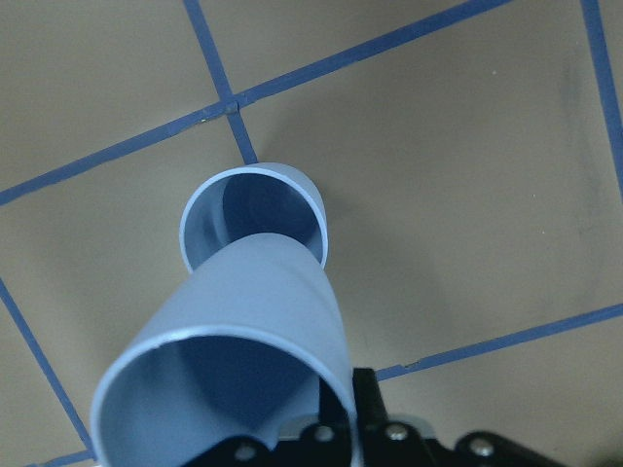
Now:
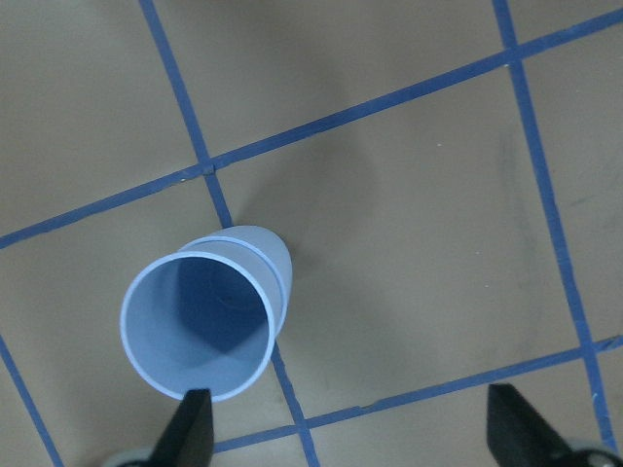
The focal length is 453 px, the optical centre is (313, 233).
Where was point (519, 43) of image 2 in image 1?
out of view
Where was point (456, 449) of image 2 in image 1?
[504, 408]
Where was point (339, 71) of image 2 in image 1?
out of view
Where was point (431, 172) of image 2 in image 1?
[485, 104]
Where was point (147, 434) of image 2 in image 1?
hidden
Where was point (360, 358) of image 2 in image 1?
[402, 314]
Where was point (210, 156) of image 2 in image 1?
[234, 92]
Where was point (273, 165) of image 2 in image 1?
[304, 101]
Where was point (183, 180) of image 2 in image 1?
[203, 120]
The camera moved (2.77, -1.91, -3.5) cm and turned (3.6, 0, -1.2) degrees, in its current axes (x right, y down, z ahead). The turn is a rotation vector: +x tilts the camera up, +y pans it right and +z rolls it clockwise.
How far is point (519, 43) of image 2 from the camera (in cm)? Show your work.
In image 1: out of view, so can't triangulate
Depth by eye ≈ 32.2 cm
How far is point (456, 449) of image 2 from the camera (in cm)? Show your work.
In image 1: (504, 408)
Lens distortion: small
Without the rotation = (504, 408) rotated by (-3.6, 0, 1.2) degrees = (505, 446)
Shift in x = 505 − 456 = 49 px
Pixels from centre = 505 − 313 = 192 px
Depth = (focal length × move right − pixels from centre × move ahead) / shift = (453 × 2.77 − 192 × (-3.5)) / 49 = (1254.81 − (-672)) / 49 = 1926.81 / 49 = 39.3 cm
